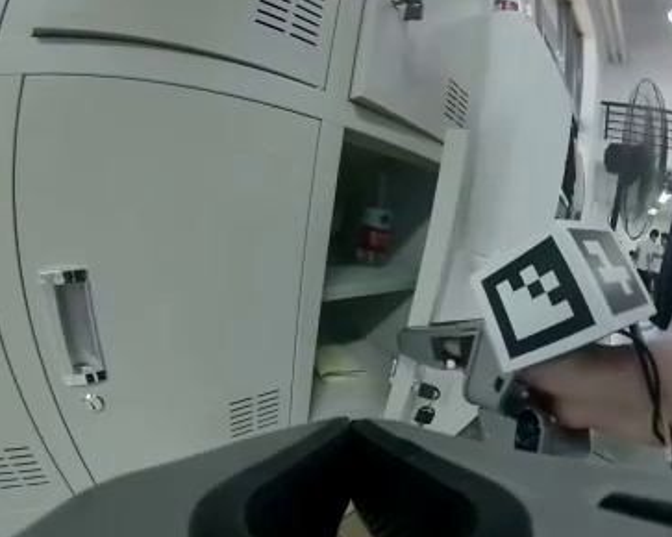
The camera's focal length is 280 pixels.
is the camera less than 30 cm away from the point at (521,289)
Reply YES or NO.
YES.

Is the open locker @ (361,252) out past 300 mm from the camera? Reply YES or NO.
YES.

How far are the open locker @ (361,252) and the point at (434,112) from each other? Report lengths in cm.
31.6 cm.

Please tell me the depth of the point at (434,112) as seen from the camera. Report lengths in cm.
36.1 cm.

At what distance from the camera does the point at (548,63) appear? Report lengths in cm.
47.7 cm.

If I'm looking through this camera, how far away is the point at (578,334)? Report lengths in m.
0.108 m.

